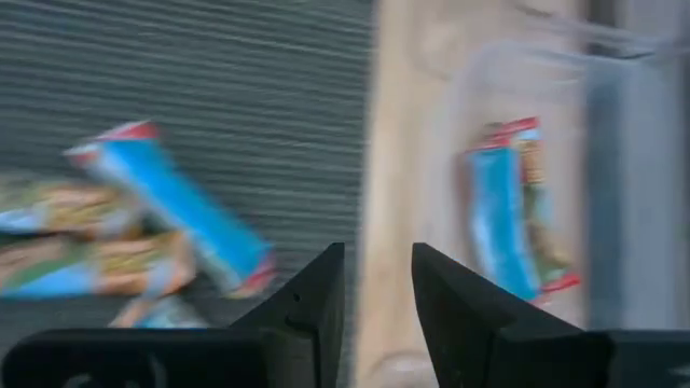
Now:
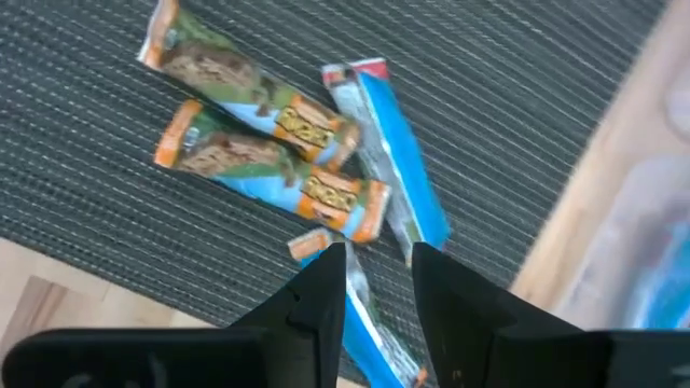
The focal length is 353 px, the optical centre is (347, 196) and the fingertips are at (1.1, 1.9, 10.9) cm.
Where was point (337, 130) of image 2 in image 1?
[112, 201]
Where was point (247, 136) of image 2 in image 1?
[18, 241]
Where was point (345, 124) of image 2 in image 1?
[117, 192]
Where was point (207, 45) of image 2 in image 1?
out of view
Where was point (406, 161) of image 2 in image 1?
[192, 202]
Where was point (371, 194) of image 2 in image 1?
[172, 244]
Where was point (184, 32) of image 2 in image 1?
out of view
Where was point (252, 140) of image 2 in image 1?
[26, 243]
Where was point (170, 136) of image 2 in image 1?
out of view
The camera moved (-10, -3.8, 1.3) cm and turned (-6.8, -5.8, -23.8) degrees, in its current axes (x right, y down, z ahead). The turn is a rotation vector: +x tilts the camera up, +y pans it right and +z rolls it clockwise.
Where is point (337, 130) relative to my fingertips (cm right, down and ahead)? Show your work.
In image 1: (112, 201)
Lens distortion: small
Without the rotation = (112, 201) rotated by (6.8, 5.8, 23.8) degrees = (181, 76)
Disparity in x = 181 - 337 = -156 px
Pixels from centre = 181 - 347 = -166 px
Depth = (focal length × move right - pixels from centre × move ahead) / disparity = (353 × (-10) - (-166) × 1.3) / (-156) = (-3530 - (-215.8)) / (-156) = -3314.2 / (-156) = 21.2 cm
Right of the camera = (x - centre x) × depth / focal length = (337 - 347) × 21.2 / 353 = -0.6 cm
Down from the camera = (y - centre y) × depth / focal length = (130 - 196) × 21.2 / 353 = -4.0 cm
From the fingertips = (right, down, depth) - fingertips = (-0.6, -4.0, 21.2) - (1.1, 1.9, 10.9) = (-1.7, -5.9, 10.3) cm
If I closed now, would that point be between the fingertips? no
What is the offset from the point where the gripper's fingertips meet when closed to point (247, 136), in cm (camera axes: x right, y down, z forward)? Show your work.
In image 1: (18, 241)
Lens distortion: small
Without the rotation = (18, 241) rotated by (6.8, 5.8, 23.8) degrees = (92, 78)
Disparity in x = 92 - 247 = -155 px
Pixels from centre = 92 - 347 = -255 px
Depth = (focal length × move right - pixels from centre × move ahead) / disparity = (353 × (-10) - (-255) × 1.3) / (-155) = (-3530 - (-331.5)) / (-155) = -3198.5 / (-155) = 20.6 cm
Right of the camera = (x - centre x) × depth / focal length = (247 - 347) × 20.6 / 353 = -5.8 cm
Down from the camera = (y - centre y) × depth / focal length = (136 - 196) × 20.6 / 353 = -3.5 cm
From the fingertips = (right, down, depth) - fingertips = (-5.8, -3.5, 20.6) - (1.1, 1.9, 10.9) = (-6.9, -5.4, 9.7) cm
If I closed now, would that point be between the fingertips? no
